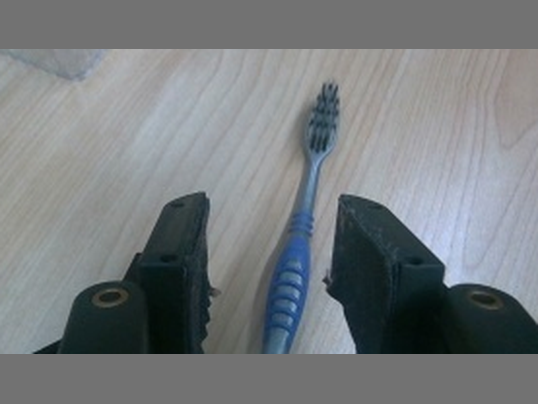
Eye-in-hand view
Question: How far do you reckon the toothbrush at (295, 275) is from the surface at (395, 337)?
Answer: Straight line: 6.9 centimetres.

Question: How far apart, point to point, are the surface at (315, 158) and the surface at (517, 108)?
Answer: Just about 9.7 centimetres.

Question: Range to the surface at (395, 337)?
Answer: Roughly 8.0 centimetres from the viewpoint.

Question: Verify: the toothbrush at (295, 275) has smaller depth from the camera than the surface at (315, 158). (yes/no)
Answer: Yes.

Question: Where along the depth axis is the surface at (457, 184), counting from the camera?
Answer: Around 17.9 centimetres.

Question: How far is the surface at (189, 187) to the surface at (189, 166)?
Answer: Approximately 1.0 centimetres.

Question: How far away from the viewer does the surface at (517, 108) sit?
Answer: Depth: 19.7 centimetres.

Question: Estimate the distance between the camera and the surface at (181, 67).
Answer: Looks like 19.0 centimetres.

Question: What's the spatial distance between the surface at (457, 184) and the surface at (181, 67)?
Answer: Roughly 12.9 centimetres.

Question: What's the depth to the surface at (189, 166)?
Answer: Its depth is about 17.2 centimetres.

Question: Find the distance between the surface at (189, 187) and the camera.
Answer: About 16.8 centimetres from the camera.

